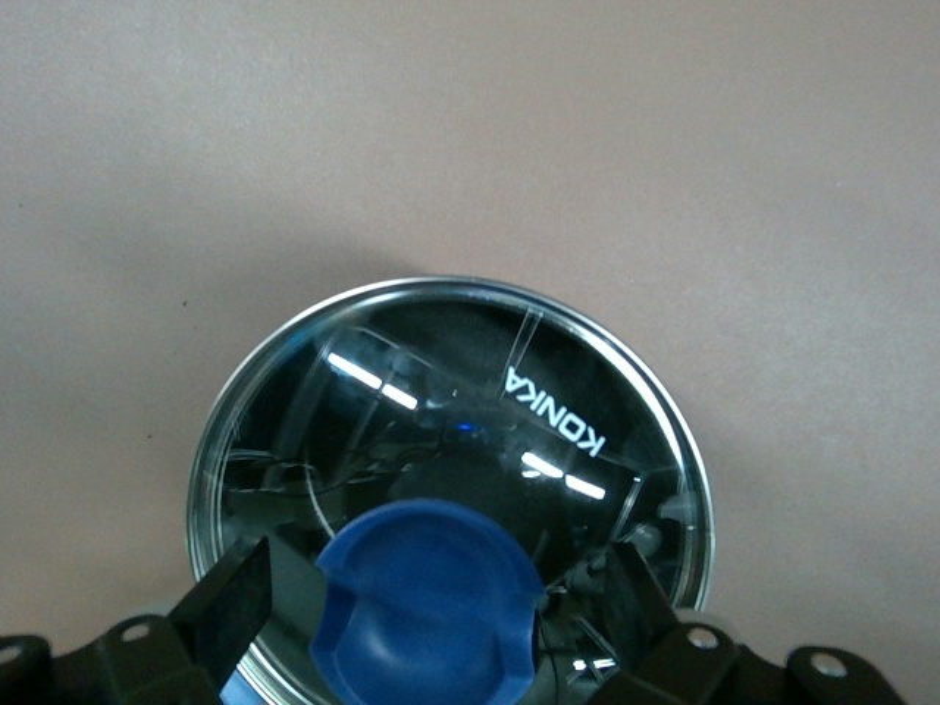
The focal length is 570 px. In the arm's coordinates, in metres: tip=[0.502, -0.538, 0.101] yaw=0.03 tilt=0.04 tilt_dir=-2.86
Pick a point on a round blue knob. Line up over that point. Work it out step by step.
Round blue knob: pixel (429, 608)
Going straight down, the gripper lands at: (438, 574)
Gap right in the picture: about -0.002 m
Gap up in the picture: about -0.005 m
Picture right, in the arm's axes = (cos(yaw), sin(yaw)) = (cos(0.03), sin(0.03)) = (1.000, 0.030)
Picture up, in the arm's axes = (-sin(yaw), cos(yaw)) = (-0.030, 1.000)
Move = gap right * picture right + gap up * picture up = -0.002 * (1.000, 0.030) + (-0.005) * (-0.030, 1.000) = (-0.002, -0.005) m
Target = tip + move = (0.502, -0.538) + (-0.002, -0.005) = (0.500, -0.543) m
Distance to move = sqrt((-0.002)^2 + (-0.005)^2) = 0.005 m
Lined up already (within 0.02 m)? 0.005 < 0.02, so yes
